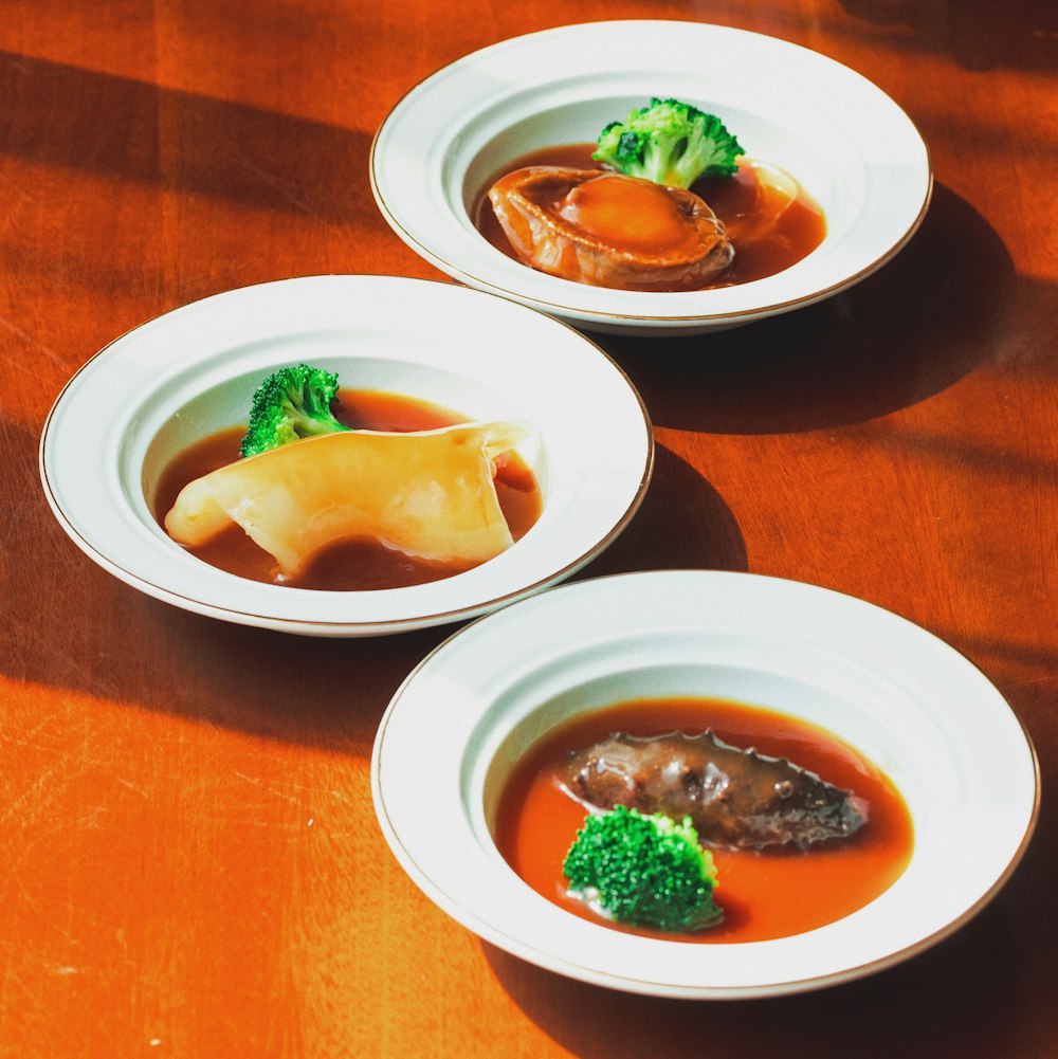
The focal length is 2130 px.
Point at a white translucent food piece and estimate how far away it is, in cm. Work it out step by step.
Position in the image: (359, 495)
Edges: (171, 508), (492, 486)
Apparent size = √((492 - 171)² + (508 - 486)²) = 322 px
True size ≈ 12.8 cm
Distance = focal length × true size / apparent size = 2130 × 12.8 / 322 = 84.7 cm
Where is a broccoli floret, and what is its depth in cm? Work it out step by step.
Position in the image: (643, 871)
Edges: (576, 841), (722, 913)
Apparent size = √((722 - 576)² + (913 - 841)²) = 163 px
True size ≈ 5.3 cm
Distance = focal length × true size / apparent size = 2130 × 5.3 / 163 = 69.3 cm
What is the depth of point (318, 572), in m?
0.84
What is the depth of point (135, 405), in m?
0.90
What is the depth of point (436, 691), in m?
0.75
